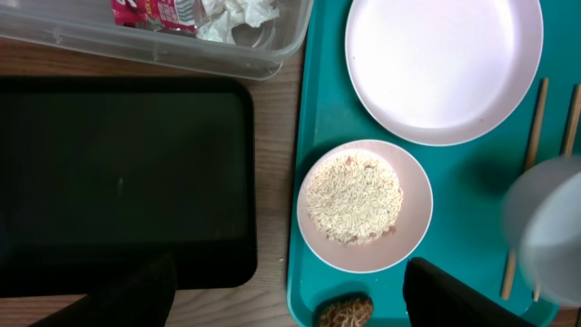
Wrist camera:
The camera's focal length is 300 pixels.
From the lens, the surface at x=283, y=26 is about 25.6 centimeters away.
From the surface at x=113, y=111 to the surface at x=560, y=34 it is 44.2 centimeters.
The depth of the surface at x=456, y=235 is 31.7 centimeters.
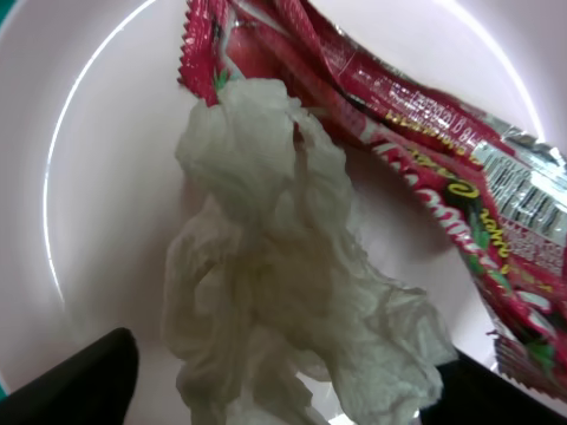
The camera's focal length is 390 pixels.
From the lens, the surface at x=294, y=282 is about 8.1 centimeters away.
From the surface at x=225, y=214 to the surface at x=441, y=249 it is 7.0 centimeters.
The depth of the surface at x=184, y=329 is 8.6 centimeters.
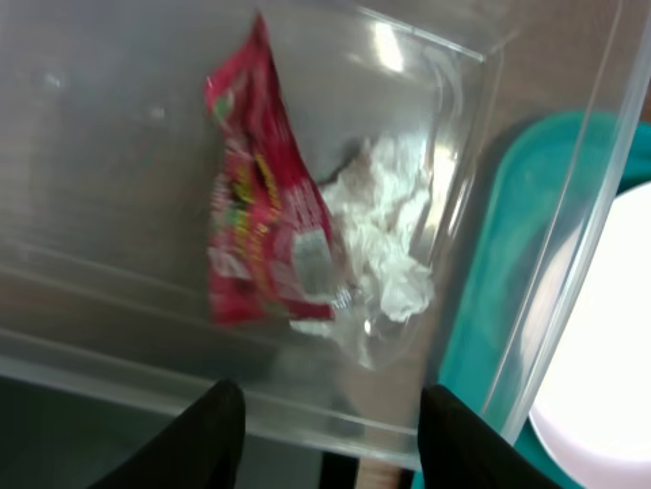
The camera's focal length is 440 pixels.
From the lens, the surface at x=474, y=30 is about 22.9 centimeters away.
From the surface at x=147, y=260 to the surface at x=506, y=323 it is 19.8 centimeters.
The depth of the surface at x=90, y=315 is 22.7 centimeters.
